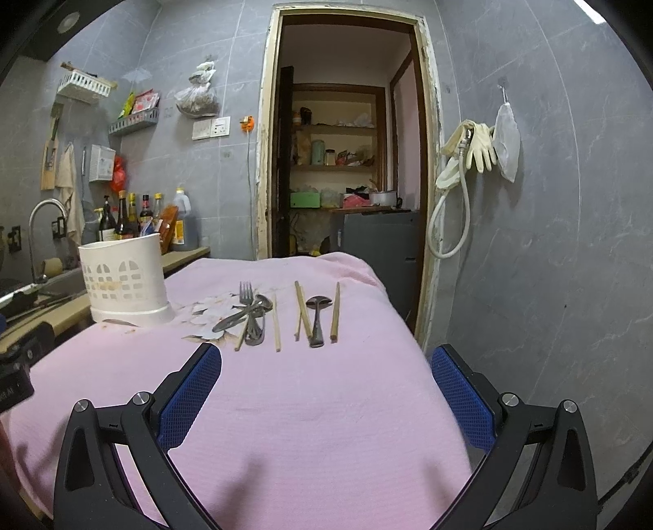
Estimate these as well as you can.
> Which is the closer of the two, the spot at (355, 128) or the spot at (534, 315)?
spot at (534, 315)
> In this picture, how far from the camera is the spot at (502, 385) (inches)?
24.2
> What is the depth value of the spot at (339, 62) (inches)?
67.2
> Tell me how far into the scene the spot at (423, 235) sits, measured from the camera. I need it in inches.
41.2
